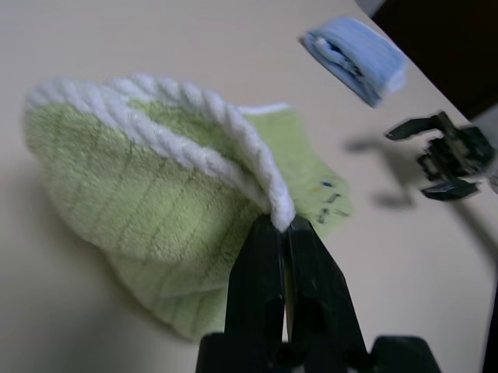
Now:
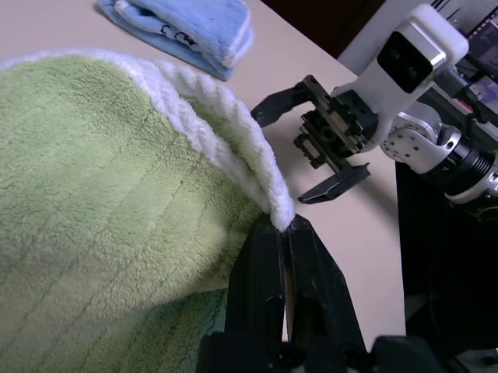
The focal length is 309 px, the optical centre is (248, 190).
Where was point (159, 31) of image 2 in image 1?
[339, 62]
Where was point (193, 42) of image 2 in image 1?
[361, 74]
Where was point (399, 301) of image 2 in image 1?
[485, 315]
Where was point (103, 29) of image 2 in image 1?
[303, 54]
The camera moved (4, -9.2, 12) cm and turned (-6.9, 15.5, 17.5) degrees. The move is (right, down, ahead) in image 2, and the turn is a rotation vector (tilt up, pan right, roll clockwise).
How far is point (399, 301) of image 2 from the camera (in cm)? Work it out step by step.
Same point in image 1: (485, 315)
Lens distortion: small
With the camera's turn undone = (485, 315) rotated by (6.9, -15.5, -17.5) degrees = (385, 207)
Disparity in y = 207 − 301 = -94 px
Pixels from centre = 207 − 190 = 17 px
Depth = (focal length × move down − pixels from centre × move ahead) ÷ disparity = (309 × (-9.2) − 17 × 12) ÷ (-94) = (-2842.8 − 204) ÷ (-94) = -3046.8 ÷ (-94) = 32.4 cm
